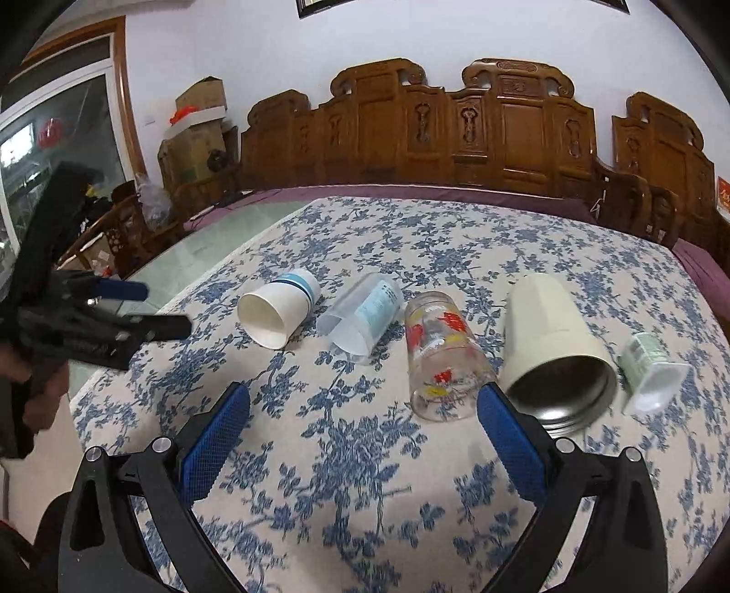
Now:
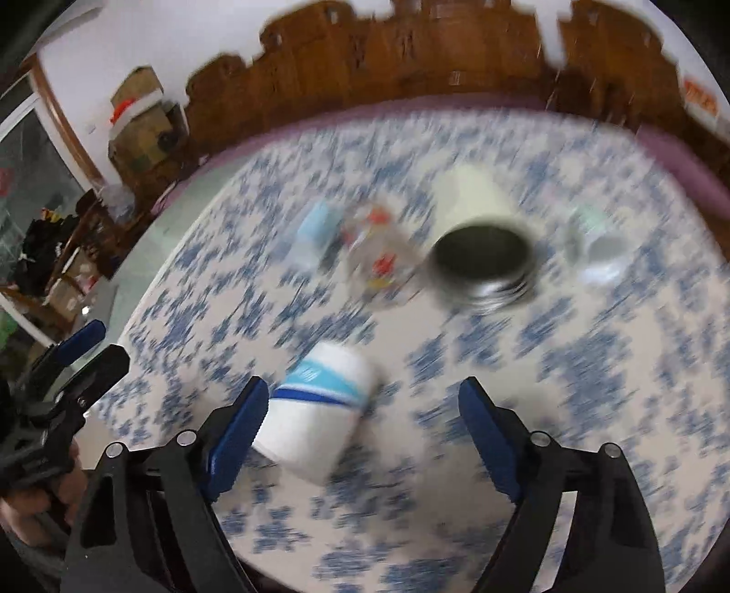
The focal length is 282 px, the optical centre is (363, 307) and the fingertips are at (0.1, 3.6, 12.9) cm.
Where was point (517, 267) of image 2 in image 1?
[583, 395]
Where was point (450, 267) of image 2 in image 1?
[523, 388]
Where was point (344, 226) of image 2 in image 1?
[407, 317]
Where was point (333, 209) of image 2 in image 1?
[392, 291]
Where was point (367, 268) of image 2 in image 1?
[425, 372]
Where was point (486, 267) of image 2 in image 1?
[556, 392]
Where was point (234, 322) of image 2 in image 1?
[255, 389]
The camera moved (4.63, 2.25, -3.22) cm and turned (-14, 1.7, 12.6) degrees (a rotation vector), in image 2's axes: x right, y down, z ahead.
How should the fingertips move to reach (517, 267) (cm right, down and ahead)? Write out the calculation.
In image 1: (583, 395)
Lens distortion: too large to triangulate
Depth ≈ 20.8 cm
Right of the camera ≈ 12.8 cm
Down from the camera ≈ -3.3 cm
Offset = (right, down, depth) - fingertips = (12.8, -3.3, 20.8) - (0.1, 3.6, 12.9) = (12.7, -6.9, 7.9) cm
Between the fingers? no
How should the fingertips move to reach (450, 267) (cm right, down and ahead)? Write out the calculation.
In image 1: (523, 388)
Lens distortion: too large to triangulate
Depth ≈ 21.9 cm
Right of the camera ≈ 7.0 cm
Down from the camera ≈ -3.2 cm
Offset = (right, down, depth) - fingertips = (7.0, -3.2, 21.9) - (0.1, 3.6, 12.9) = (6.9, -6.8, 9.0) cm
Between the fingers? no
